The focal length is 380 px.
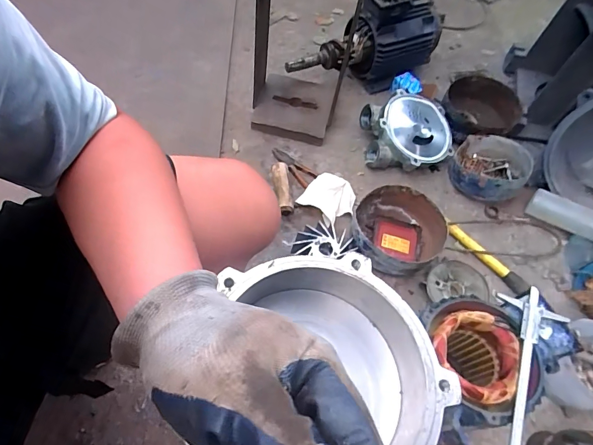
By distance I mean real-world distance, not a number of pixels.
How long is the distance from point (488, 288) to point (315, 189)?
43.5 centimetres

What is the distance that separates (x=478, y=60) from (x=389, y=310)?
1213mm

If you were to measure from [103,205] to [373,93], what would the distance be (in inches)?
40.40

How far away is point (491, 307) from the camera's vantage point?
0.646 meters

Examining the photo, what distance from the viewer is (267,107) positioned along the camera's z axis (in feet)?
3.433

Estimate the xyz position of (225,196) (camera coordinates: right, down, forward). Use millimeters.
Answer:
(-85, -31, 439)

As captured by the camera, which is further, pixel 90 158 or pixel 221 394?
pixel 90 158

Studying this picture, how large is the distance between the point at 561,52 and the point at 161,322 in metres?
1.331

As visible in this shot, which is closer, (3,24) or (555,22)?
(3,24)

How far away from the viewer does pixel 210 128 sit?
1.110 meters

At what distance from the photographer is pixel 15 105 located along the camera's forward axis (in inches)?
9.45

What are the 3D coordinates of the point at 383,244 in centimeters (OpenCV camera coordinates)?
(19.5, 5.1, 91.5)

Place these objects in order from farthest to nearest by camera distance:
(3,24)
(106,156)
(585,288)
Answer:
1. (585,288)
2. (106,156)
3. (3,24)

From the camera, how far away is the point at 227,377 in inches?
6.35

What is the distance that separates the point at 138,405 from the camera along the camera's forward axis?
67.5 centimetres

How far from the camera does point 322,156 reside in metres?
1.024

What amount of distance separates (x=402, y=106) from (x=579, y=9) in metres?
0.486

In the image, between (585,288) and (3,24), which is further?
(585,288)

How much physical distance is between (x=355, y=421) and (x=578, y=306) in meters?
0.921

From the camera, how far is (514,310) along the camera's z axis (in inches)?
24.93

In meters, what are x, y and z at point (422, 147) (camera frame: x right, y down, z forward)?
(0.314, -0.191, 1.019)

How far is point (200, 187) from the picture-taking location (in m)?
0.440

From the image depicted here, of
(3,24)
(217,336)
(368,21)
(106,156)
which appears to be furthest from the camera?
(368,21)
